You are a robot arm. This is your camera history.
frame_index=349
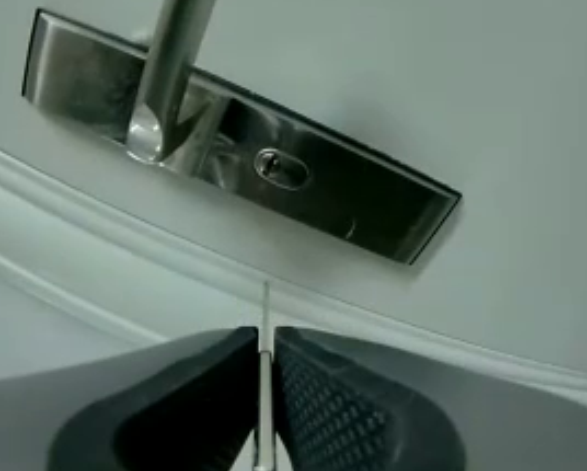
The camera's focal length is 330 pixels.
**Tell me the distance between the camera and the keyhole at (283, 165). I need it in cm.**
About 21.3 centimetres.

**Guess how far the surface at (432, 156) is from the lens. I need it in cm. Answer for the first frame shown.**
About 21.5 centimetres.

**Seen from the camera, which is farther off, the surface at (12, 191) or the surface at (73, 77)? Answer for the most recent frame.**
The surface at (12, 191).

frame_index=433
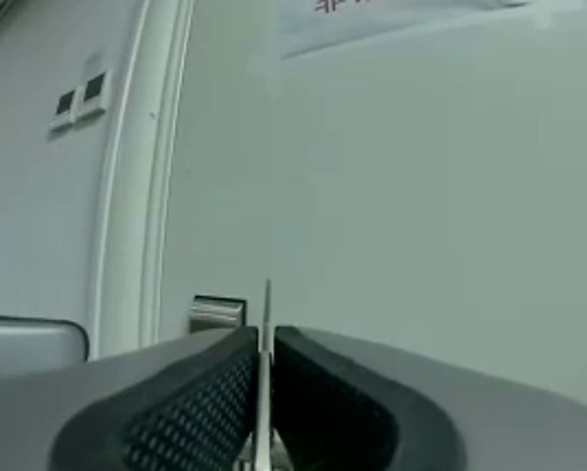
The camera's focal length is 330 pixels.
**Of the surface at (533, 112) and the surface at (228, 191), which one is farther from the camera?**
The surface at (228, 191).

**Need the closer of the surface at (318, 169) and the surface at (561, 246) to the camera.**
The surface at (561, 246).

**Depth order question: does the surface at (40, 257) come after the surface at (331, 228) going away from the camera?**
Yes.

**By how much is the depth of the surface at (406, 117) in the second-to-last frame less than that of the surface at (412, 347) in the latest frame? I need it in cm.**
8.2 centimetres.

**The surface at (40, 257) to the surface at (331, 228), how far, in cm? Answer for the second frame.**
About 57.0 centimetres.

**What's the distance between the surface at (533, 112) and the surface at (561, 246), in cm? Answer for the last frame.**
About 11.9 centimetres.

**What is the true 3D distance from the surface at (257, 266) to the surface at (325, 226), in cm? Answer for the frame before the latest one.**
About 6.9 centimetres.

